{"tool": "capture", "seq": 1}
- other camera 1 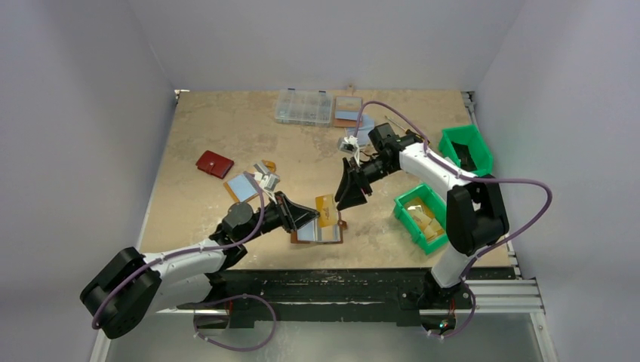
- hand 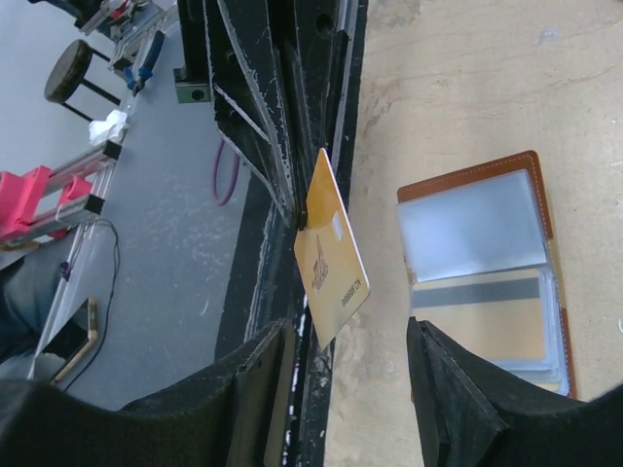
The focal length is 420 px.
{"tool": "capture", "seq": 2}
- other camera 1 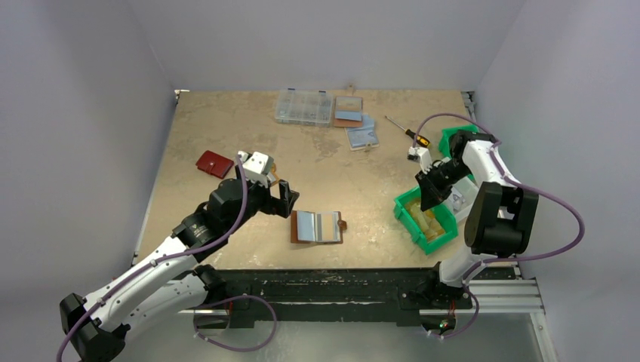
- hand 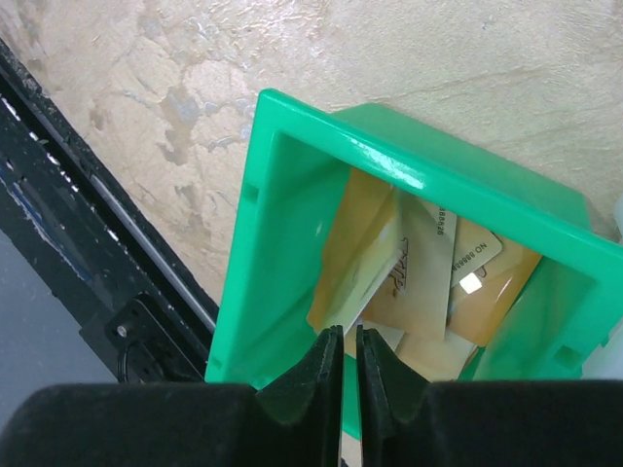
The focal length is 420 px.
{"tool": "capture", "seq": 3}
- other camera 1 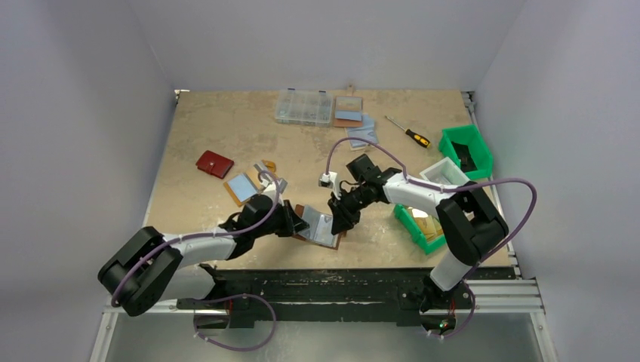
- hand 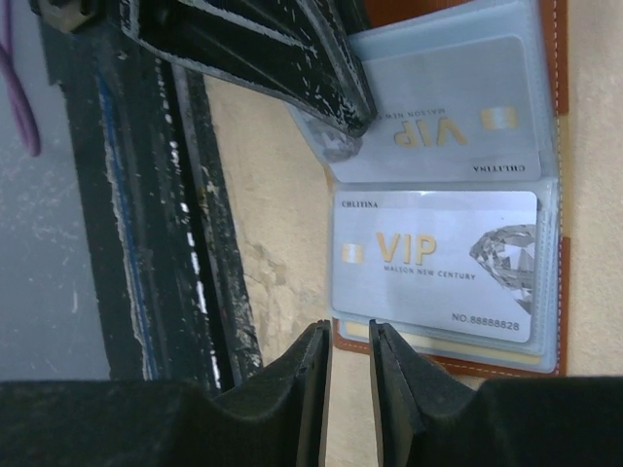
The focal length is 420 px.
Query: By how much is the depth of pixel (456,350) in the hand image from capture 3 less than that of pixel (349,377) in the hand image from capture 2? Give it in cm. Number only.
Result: 6
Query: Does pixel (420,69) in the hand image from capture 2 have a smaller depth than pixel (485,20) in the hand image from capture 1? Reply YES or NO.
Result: YES
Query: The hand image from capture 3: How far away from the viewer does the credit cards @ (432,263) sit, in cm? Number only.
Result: 16
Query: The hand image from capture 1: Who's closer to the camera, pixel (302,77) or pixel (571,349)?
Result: pixel (302,77)
